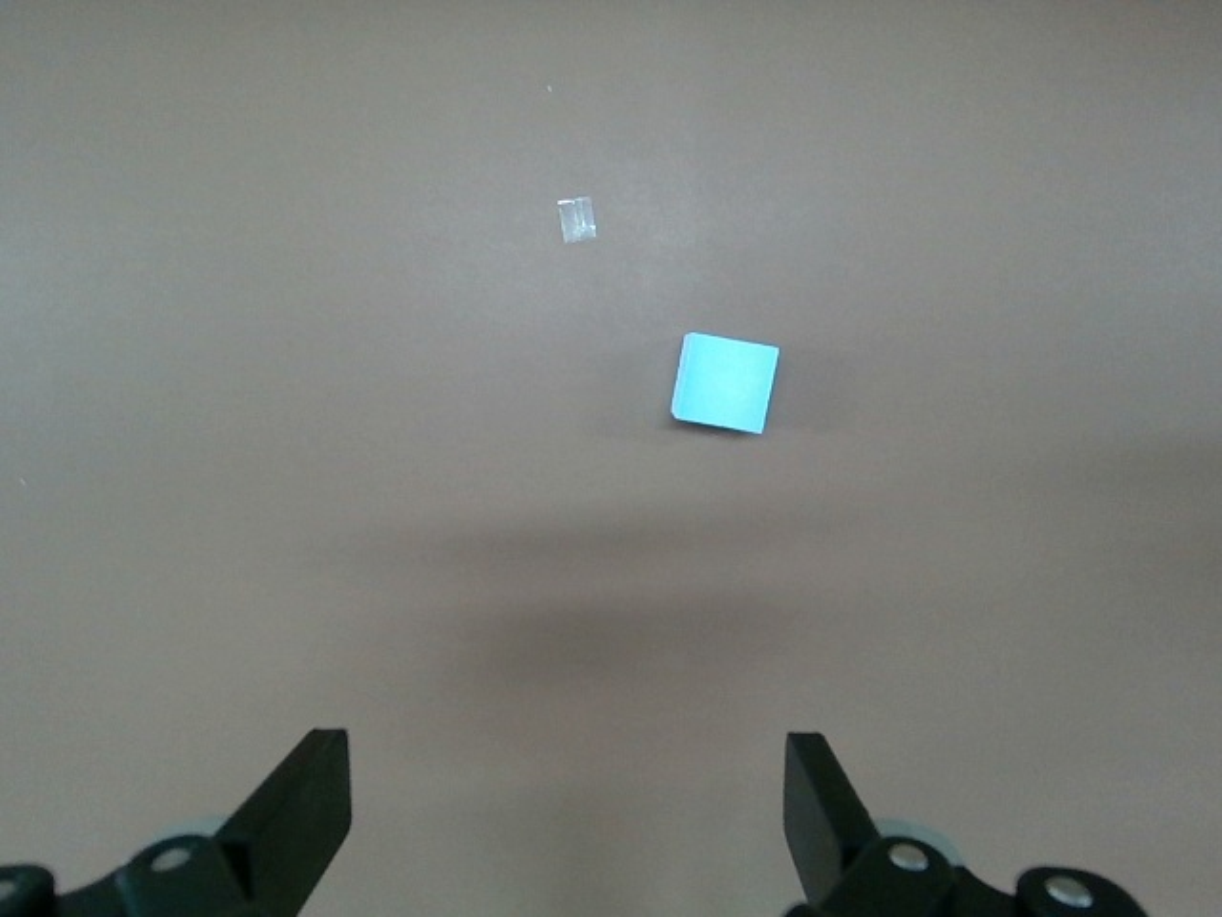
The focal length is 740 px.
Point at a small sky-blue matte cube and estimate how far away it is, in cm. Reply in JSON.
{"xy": [722, 386], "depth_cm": 53.4}
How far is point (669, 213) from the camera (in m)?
0.532
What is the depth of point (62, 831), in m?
0.621
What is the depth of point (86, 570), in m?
0.581
